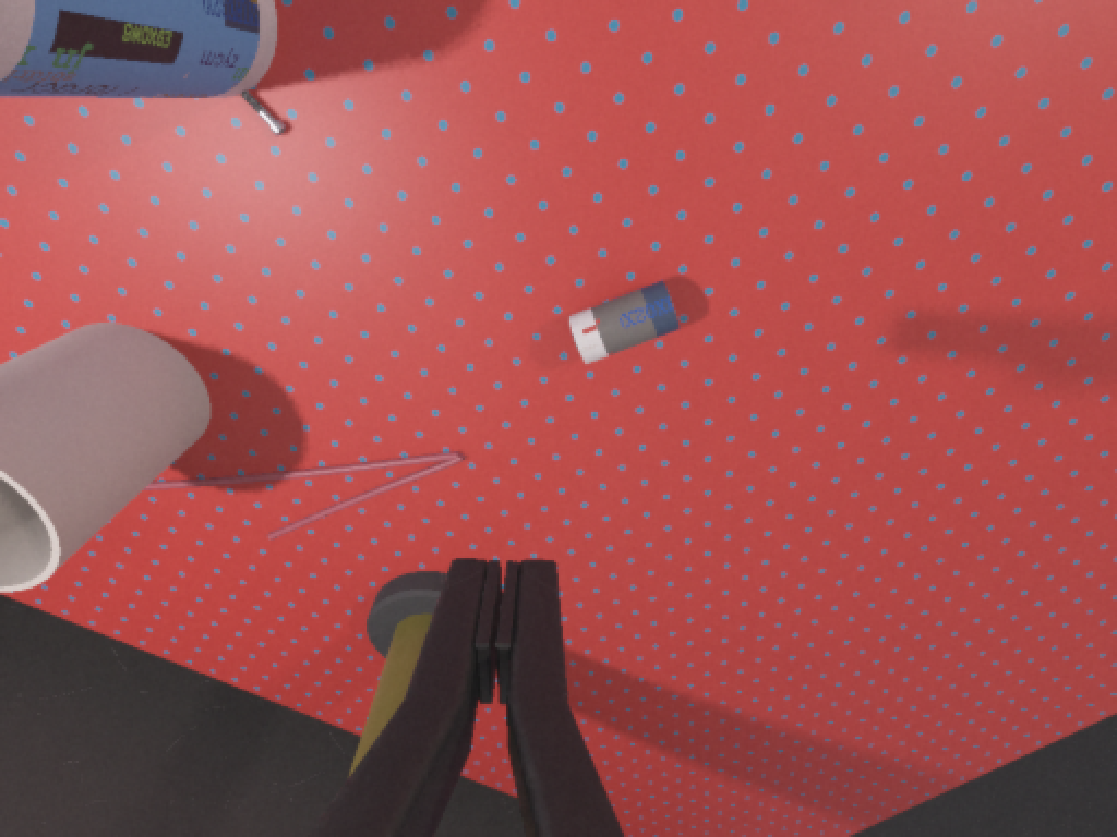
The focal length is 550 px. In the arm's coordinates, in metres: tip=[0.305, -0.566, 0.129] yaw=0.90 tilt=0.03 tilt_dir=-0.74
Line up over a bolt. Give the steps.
Bolt: at (265, 114)
Spot straight below the gripper: (540, 293)
Gap right in the picture ~ -0.120 m
Gap up in the picture ~ 0.080 m
Picture right, in the arm's axes = (cos(yaw), sin(yaw)) = (cos(0.90), sin(0.90)) = (0.622, 0.783)
Picture up, in the arm's axes = (-sin(yaw), cos(yaw)) = (-0.783, 0.622)
Move = gap right * picture right + gap up * picture up = -0.120 * (0.622, 0.783) + 0.080 * (-0.783, 0.622) = (-0.137, -0.044) m
Target = tip + move = (0.305, -0.566) + (-0.137, -0.044) = (0.168, -0.610) m
Length of the move = sqrt((-0.137)**2 + (-0.044)**2) = 0.144 m
Already lined up (within 0.02 m)? 0.144 >= 0.02, so no
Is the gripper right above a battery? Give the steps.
Battery: at (625, 321)
Spot straight below the gripper: (540, 293)
Gap right in the picture ~ 0.042 m
Gap up in the picture ~ -0.005 m
Picture right, in the arm's axes = (cos(yaw), sin(yaw)) = (cos(0.90), sin(0.90)) = (0.622, 0.783)
Picture up, in the arm's axes = (-sin(yaw), cos(yaw)) = (-0.783, 0.622)
Move = gap right * picture right + gap up * picture up = 0.042 * (0.622, 0.783) + (-0.005) * (-0.783, 0.622) = (0.030, 0.030) m
Target = tip + move = (0.305, -0.566) + (0.030, 0.030) = (0.335, -0.536) m
Length of the move = sqrt(0.030**2 + 0.030**2) = 0.042 m
Lined up (within 0.02 m)? 0.042 >= 0.02, so no
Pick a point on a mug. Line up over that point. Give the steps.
Mug: at (86, 439)
Spot straight below the gripper: (540, 293)
Gap right in the picture ~ -0.194 m
Gap up in the picture ~ -0.043 m
Picture right, in the arm's axes = (cos(yaw), sin(yaw)) = (cos(0.90), sin(0.90)) = (0.622, 0.783)
Picture up, in the arm's axes = (-sin(yaw), cos(yaw)) = (-0.783, 0.622)
Move = gap right * picture right + gap up * picture up = -0.194 * (0.622, 0.783) + (-0.043) * (-0.783, 0.622) = (-0.087, -0.179) m
Target = tip + move = (0.305, -0.566) + (-0.087, -0.179) = (0.218, -0.745) m
Length of the move = sqrt((-0.087)**2 + (-0.179)**2) = 0.199 m
Already lined up (within 0.02 m)? 0.199 >= 0.02, so no
